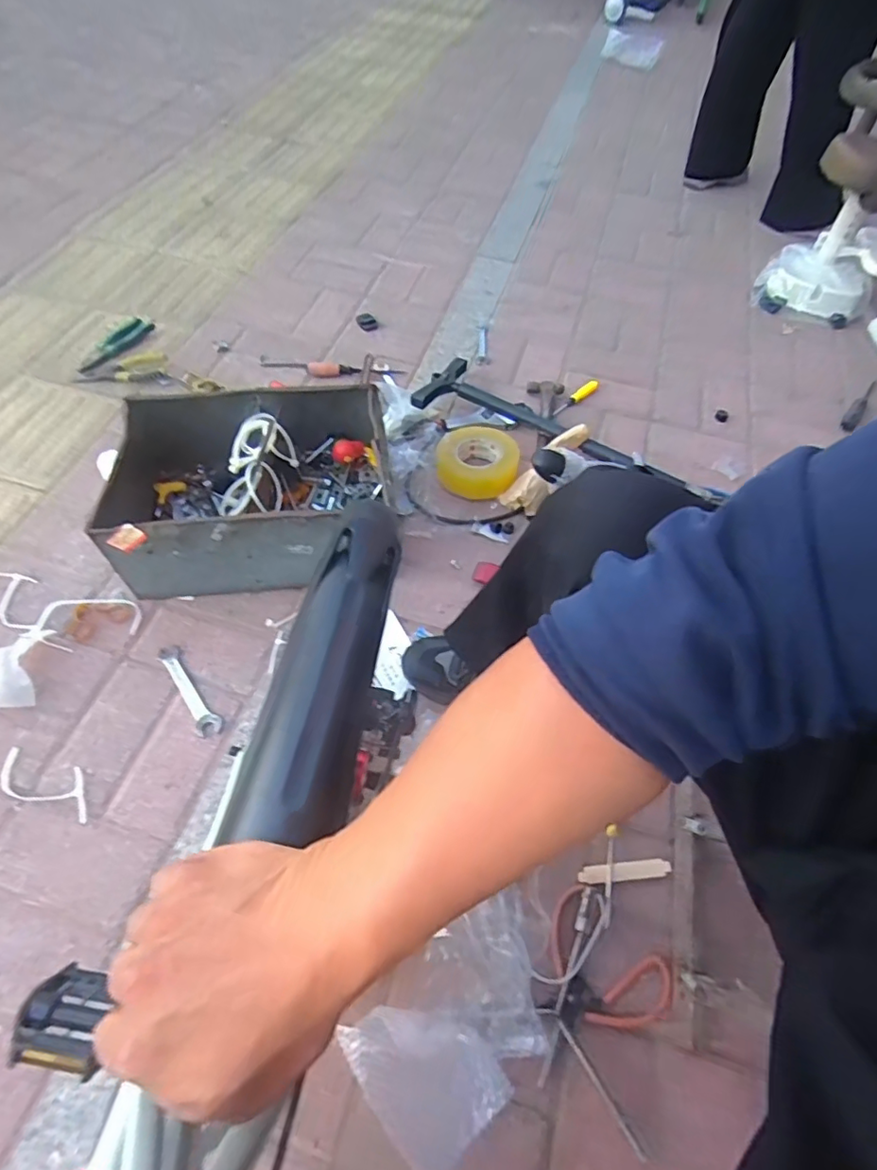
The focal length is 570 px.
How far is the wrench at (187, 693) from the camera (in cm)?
81.7
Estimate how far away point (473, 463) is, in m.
1.029
